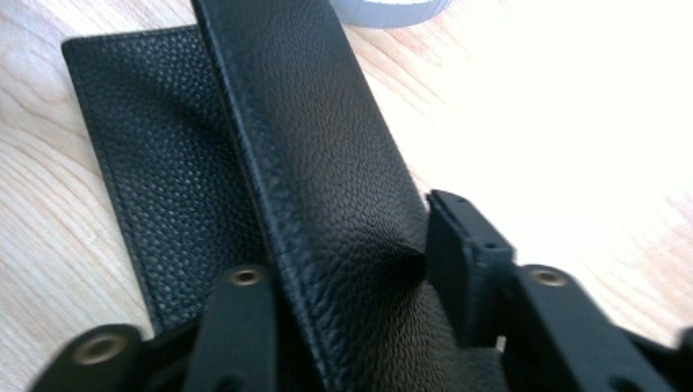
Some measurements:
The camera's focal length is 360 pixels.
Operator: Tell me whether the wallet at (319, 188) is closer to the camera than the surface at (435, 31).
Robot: yes
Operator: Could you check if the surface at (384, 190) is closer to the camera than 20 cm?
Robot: yes
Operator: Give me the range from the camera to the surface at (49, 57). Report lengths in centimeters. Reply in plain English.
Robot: Measured from the camera, the surface at (49, 57) is 12.1 cm away.
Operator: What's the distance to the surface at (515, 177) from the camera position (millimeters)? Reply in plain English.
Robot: From the lens, the surface at (515, 177) is about 174 mm away.
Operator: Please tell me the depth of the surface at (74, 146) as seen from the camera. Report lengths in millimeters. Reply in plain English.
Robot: The surface at (74, 146) sits 114 mm from the camera.
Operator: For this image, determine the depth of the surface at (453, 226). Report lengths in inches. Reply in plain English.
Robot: Seen from the camera, the surface at (453, 226) lies at a depth of 3.1 in.
